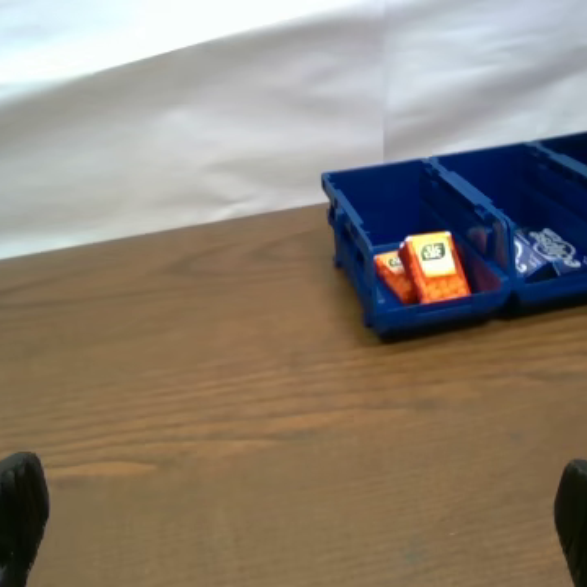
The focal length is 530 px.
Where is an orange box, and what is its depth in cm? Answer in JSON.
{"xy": [429, 258], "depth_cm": 39.5}
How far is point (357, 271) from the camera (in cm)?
41.0
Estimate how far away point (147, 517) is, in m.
0.289
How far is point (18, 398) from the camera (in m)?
0.388
